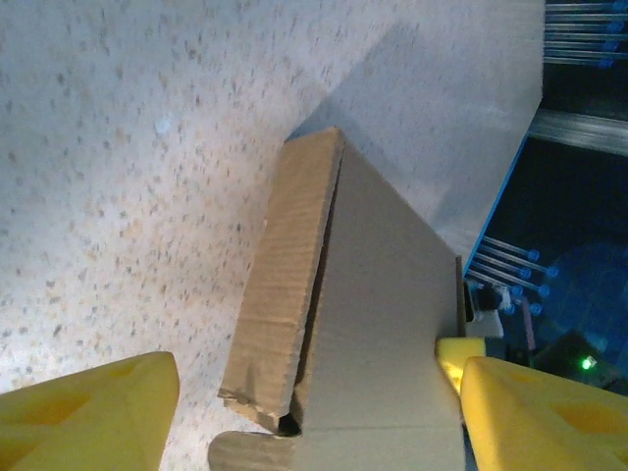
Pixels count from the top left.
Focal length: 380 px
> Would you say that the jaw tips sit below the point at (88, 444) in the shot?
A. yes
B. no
B. no
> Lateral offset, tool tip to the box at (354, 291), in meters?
0.018 m to the right.
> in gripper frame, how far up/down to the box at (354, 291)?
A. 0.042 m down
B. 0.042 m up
A. 0.042 m down
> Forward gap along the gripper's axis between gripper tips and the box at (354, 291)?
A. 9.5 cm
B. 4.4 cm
A. 9.5 cm
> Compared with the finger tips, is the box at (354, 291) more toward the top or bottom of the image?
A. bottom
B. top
B. top
